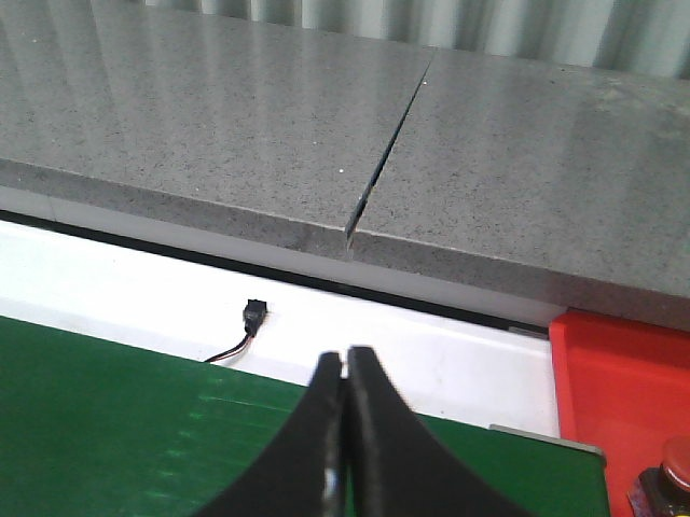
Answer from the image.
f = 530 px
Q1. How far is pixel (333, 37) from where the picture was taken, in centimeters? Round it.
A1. 101 cm.

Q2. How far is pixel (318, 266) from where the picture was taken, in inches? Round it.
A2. 22 in.

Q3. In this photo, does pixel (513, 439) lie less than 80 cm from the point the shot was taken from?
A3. Yes.

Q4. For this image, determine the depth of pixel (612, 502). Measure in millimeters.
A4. 410 mm.

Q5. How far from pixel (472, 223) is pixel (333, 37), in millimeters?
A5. 618 mm.

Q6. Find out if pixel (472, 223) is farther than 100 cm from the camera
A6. No.

